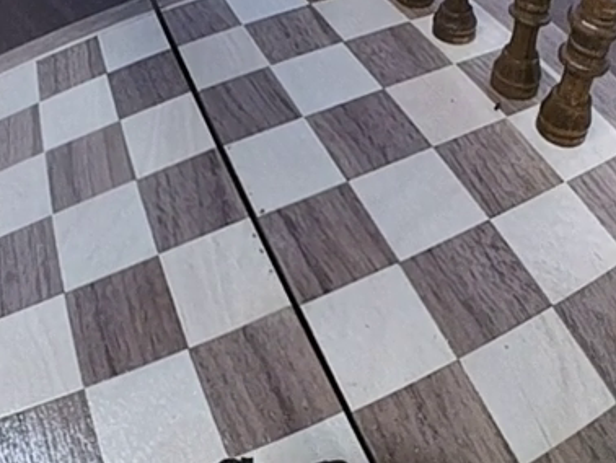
Depth estimate for the surface at x=492, y=105, please. Measure in millimetres. Leave out the unit.
Answer:
175
Please report the distance between the lens and the surface at x=517, y=30. Measure in millimetres. Leave out the unit.
Answer:
159
What's the depth of the surface at x=496, y=268 in this frame? Measure in millimetres. Leave out the unit.
Answer:
141
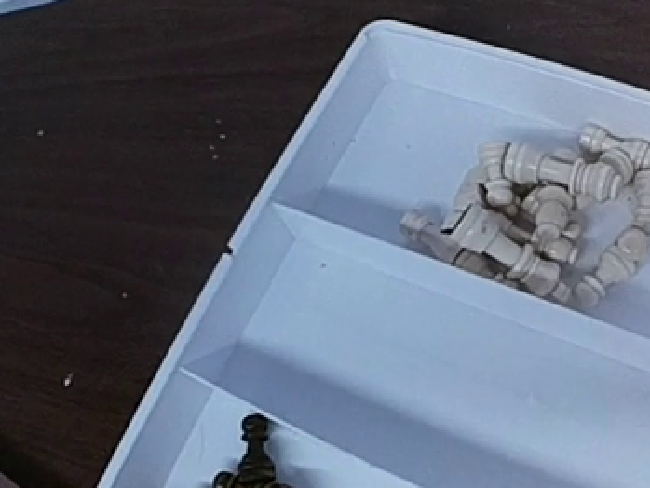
Depth estimate for the surface at x=483, y=460, please. Measure in millimetres. Leave out the unit.
Answer:
230
Please report the distance between the lens and the surface at x=213, y=153. Measure in millimetres. Leave out the unit.
Answer:
341
What's the depth of the surface at x=634, y=271 in this frame? Measure in millimetres. Leave out the unit.
Answer:
237
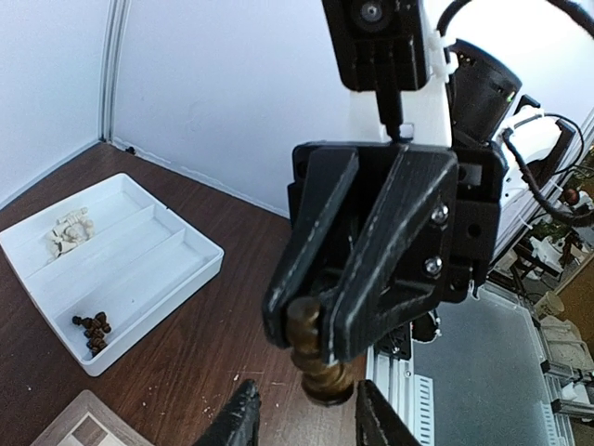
Depth estimate for the surface at x=194, y=71, please. Measure in millimetres. Leave out the unit.
Answer:
569
Please report the distance between the lens and the surface at x=256, y=183. Measure in millimetres. Leave out the unit.
Answer:
687
What's the depth of the surface at x=286, y=301 in this frame? Measure in millimetres. Leave out the unit.
Answer:
78
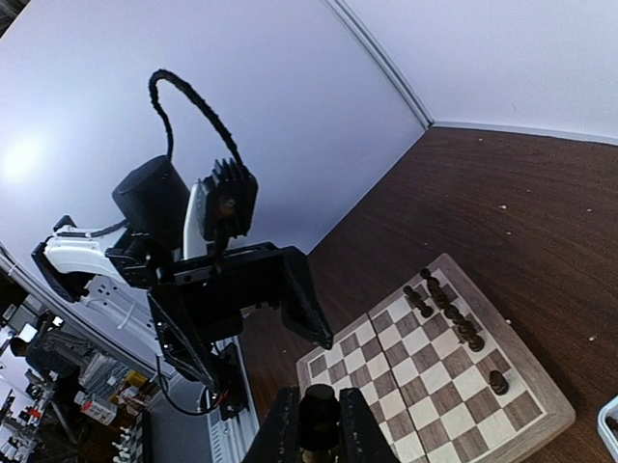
Depth estimate for the surface at x=40, y=218, please. Measure in millimetres. Leave out the unit.
Answer:
580
Please report the distance between the lens and the surface at x=79, y=260. Measure in millimetres. Leave out the unit.
Answer:
371
What's the depth of the surface at x=511, y=64 in this frame? Measure in millimetres. Leave out the unit.
Answer:
443
